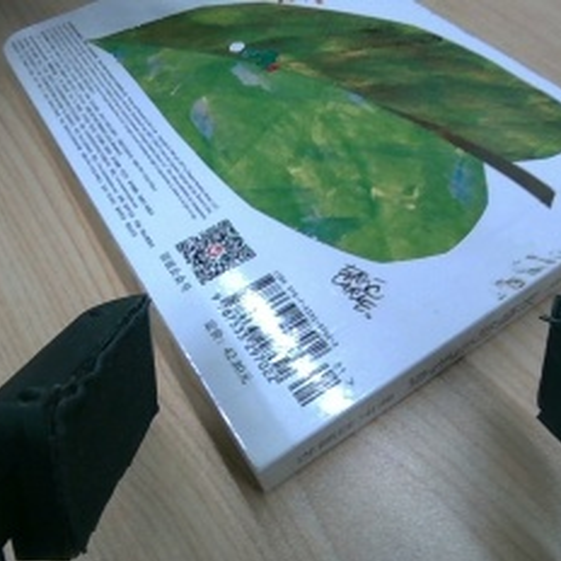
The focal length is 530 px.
Prompt: From this view, does the barcode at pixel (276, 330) appear narrower than 4 cm?
Response: Yes.

Prompt: Measured from the barcode, is the book up or down in the camera frame?
Response: Up.

